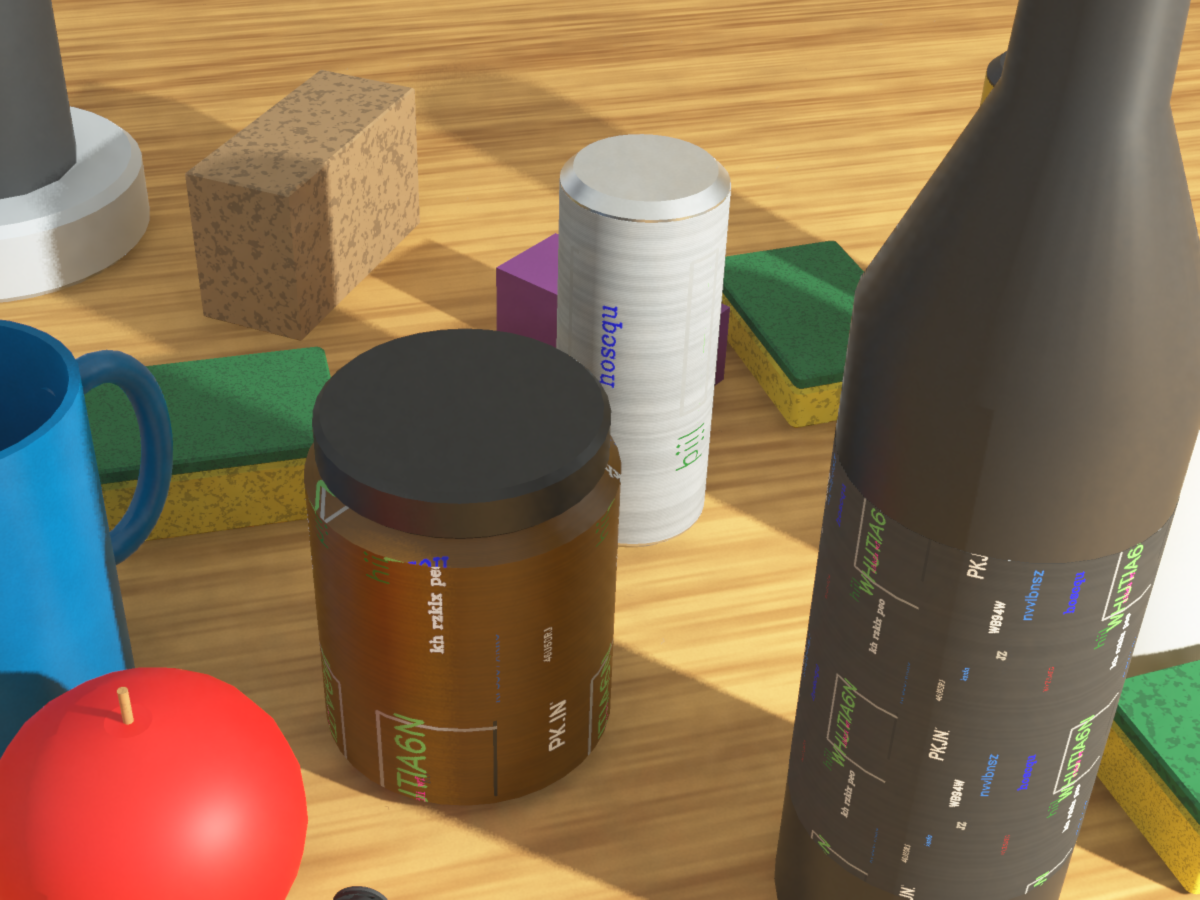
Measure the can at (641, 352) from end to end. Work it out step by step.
Physical size ~ 13.9 cm
Endpoints: (638, 546), (645, 134)
Size in pixels = sqrt((645 - 638)**2 + (546 - 134)**2) = 412 px
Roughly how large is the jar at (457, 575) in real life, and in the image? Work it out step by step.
Physical size ~ 13.4 cm
Endpoints: (447, 804), (469, 329)
Size in pixels = sqrt((469 - 447)**2 + (804 - 329)**2) = 476 px
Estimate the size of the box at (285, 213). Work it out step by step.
Physical size ~ 12.7 cm
Endpoints: (201, 299), (411, 88)
Size in pixels = sqrt((411 - 201)**2 + (299 - 88)**2) = 298 px
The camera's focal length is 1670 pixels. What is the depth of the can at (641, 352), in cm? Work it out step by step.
Depth = focal length * physical size / size in pixels = 1670 * 13.9 / 412 = 56.3 cm
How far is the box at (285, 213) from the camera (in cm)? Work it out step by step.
Depth = focal length * physical size / size in pixels = 1670 * 12.7 / 298 = 71.2 cm
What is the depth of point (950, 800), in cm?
38.8
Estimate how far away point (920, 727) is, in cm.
37.8
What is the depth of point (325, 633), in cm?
46.7
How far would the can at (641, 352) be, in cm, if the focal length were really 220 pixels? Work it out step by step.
Depth = focal length * physical size / size in pixels = 220 * 13.9 / 412 = 7.4 cm
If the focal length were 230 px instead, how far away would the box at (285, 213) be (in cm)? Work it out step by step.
Depth = focal length * physical size / size in pixels = 230 * 12.7 / 298 = 9.8 cm
